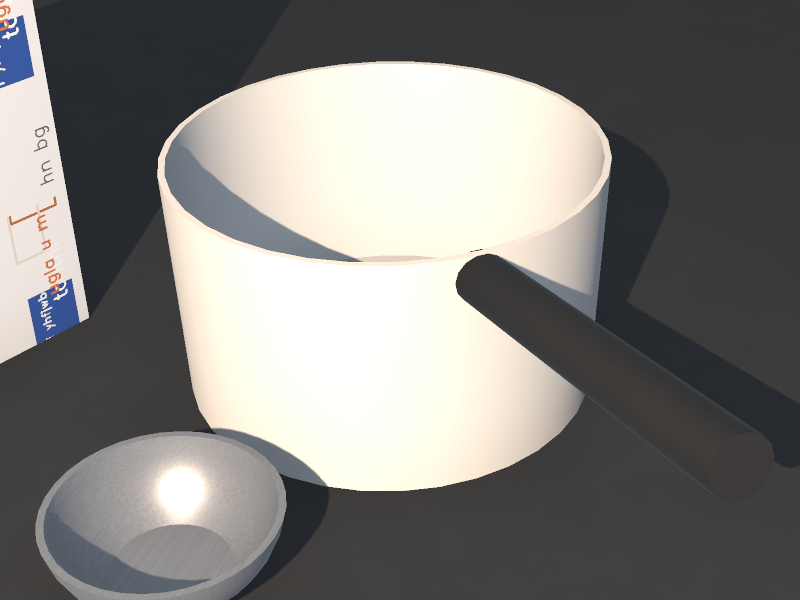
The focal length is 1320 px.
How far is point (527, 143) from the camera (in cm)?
65.6
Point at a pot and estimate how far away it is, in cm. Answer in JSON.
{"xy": [413, 329], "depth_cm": 51.8}
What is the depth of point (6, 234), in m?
0.626
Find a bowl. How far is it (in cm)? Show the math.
Location: (162, 519)
Opposite edges: (37, 515), (284, 515)
Span in pixels = 284 - 37 = 247 px
Actual span ≈ 9.5 cm
Distance = focal length * actual span / span in pixels = 1320 * 9.5 / 247 = 50.8 cm
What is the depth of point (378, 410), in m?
0.541
